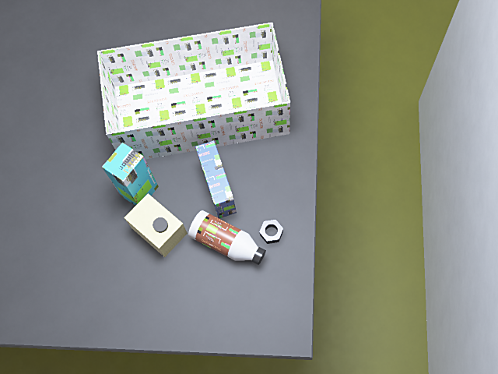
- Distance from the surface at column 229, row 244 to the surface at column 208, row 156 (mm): 167
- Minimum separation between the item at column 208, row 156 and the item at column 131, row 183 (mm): 90
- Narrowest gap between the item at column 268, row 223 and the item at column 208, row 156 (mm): 58
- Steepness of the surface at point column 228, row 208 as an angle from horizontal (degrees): 90
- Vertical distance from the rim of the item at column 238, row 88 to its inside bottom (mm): 128
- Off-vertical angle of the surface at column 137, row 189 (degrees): 0
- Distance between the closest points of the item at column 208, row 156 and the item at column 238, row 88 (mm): 24
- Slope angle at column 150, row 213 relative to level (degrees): 0
